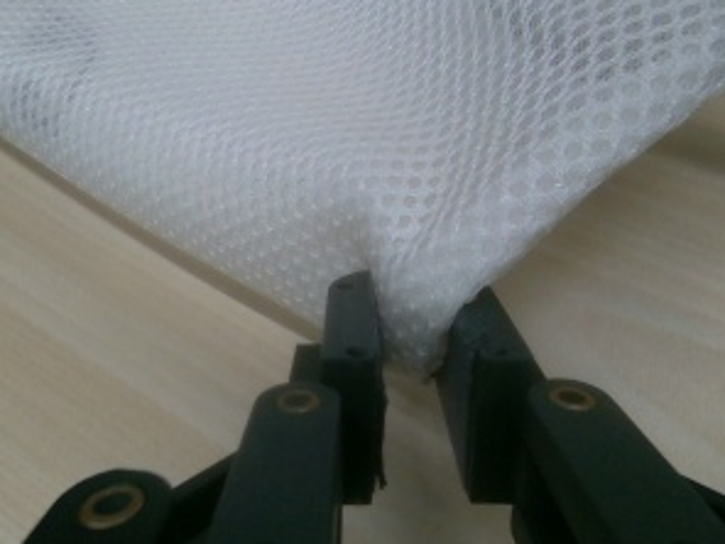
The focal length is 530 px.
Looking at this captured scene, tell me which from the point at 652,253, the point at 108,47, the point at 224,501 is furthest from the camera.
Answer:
the point at 108,47

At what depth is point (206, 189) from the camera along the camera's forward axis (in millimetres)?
132

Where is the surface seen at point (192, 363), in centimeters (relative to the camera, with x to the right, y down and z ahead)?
(-4.7, 2.5, 14.6)

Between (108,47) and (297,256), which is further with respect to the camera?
(108,47)

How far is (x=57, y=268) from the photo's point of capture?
0.538 feet

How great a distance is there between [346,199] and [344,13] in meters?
0.087

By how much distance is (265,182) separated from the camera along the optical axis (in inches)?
4.87

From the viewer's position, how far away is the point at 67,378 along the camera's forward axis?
0.152 metres

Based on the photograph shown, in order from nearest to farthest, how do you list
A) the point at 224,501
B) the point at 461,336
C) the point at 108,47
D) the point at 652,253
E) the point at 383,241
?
1. the point at 224,501
2. the point at 461,336
3. the point at 383,241
4. the point at 652,253
5. the point at 108,47

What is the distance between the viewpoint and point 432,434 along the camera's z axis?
0.119 metres

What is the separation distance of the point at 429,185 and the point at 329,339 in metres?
0.045

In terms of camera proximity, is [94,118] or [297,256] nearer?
[297,256]

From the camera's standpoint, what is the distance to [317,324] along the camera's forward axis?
0.127 metres

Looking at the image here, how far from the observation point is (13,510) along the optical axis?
0.142m

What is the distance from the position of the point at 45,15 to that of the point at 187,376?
0.141m

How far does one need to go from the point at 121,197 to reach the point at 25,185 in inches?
2.00

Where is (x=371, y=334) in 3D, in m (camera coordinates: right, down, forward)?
(0.001, 0.009, 0.081)

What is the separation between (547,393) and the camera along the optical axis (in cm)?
7.1

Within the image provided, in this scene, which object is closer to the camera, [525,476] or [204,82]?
[525,476]

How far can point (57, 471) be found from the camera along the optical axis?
0.143 m

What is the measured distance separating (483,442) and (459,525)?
59mm

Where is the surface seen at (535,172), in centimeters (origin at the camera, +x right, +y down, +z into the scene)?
(3.1, -1.8, 9.8)

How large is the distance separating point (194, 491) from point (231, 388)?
8.3 cm
